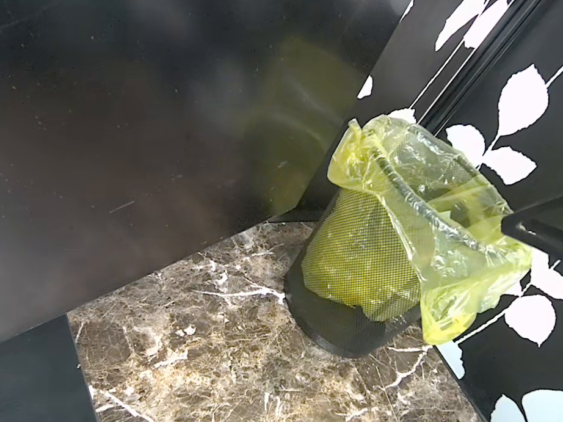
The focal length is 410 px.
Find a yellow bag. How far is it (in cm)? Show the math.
Position in the image: (410, 242)
Edges: (337, 196), (518, 279)
Size in the image = sqrt((518 - 337)**2 + (279 - 196)**2) = 199 px
Physical size ~ 23.7 cm
Distance from the camera = focal length * physical size / size in the image = 410 * 23.7 / 199 = 48.8 cm
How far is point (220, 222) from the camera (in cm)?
34.6
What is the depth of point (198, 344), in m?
0.526
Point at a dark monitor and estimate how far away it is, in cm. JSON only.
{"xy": [137, 56], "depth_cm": 17.8}
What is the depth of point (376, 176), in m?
0.471
